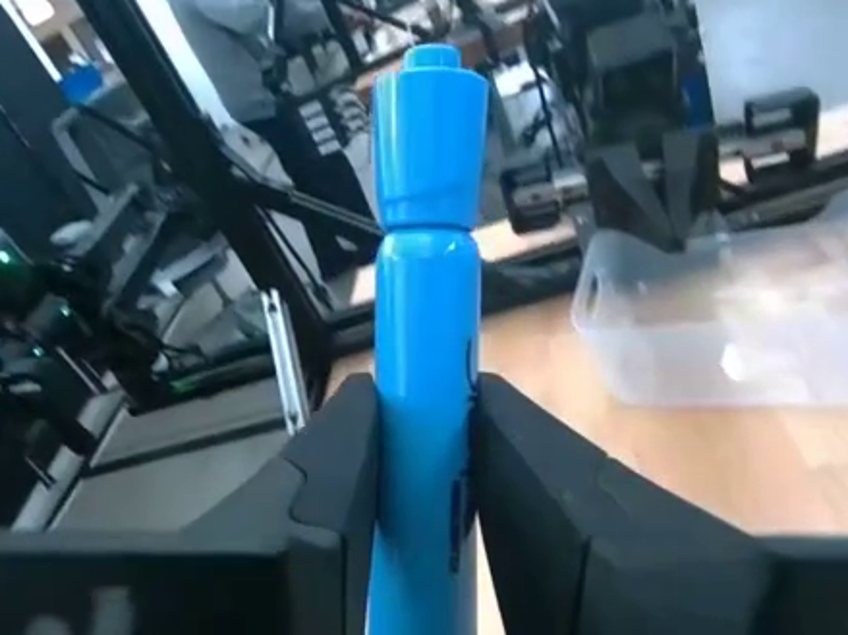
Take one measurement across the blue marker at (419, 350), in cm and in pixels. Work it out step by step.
Real size ≈ 1.5 cm
Edges: (376, 350), (476, 352)
Size in pixels = √((476 − 376)² + (352 − 350)²) = 100 px
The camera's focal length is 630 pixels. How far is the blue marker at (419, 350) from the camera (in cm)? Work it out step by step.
Depth = focal length × real size / size in pixels = 630 × 1.5 / 100 = 9.4 cm
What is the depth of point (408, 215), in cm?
9.5
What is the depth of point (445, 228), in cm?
9.6
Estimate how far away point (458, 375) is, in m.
0.10
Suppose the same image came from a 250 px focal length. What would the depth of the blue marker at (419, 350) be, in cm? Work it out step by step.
Depth = focal length × real size / size in pixels = 250 × 1.5 / 100 = 3.8 cm
